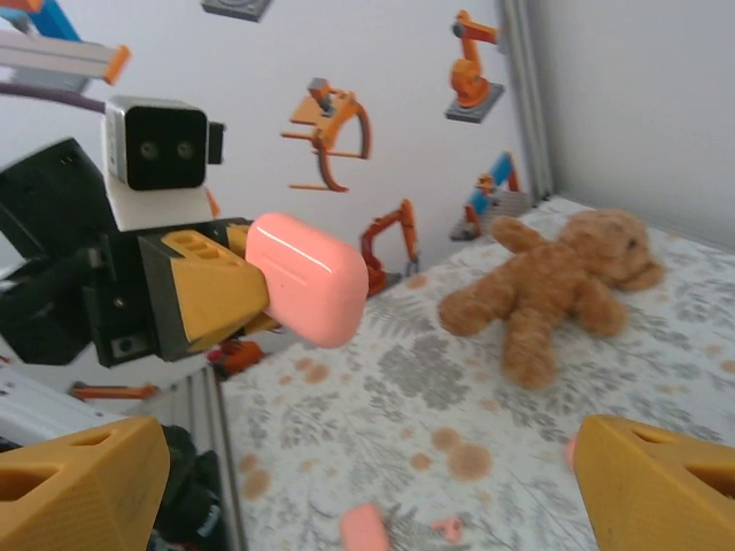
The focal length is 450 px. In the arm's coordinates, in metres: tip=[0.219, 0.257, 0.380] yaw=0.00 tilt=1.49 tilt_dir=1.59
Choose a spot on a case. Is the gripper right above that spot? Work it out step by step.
Case: at (310, 281)
Where the gripper would land: below the image
Offset right in the image ≈ -0.024 m
Offset up in the image ≈ 0.078 m
Image right, in the arm's axes = (cos(yaw), sin(yaw)) = (cos(0.00), sin(0.00)) = (1.000, 0.000)
Image up, in the arm's axes = (-sin(yaw), cos(yaw)) = (0.000, 1.000)
Move = offset right × image right + offset up × image up = -0.024 × (1.000, 0.000) + 0.078 × (0.000, 1.000) = (-0.024, 0.078) m
Target = tip + move = (0.219, 0.257) + (-0.024, 0.078) = (0.195, 0.335) m
Length of the move = √((-0.024)² + 0.078²) = 0.082 m
Lined up (within 0.02 m)? 0.082 ≥ 0.02, so no
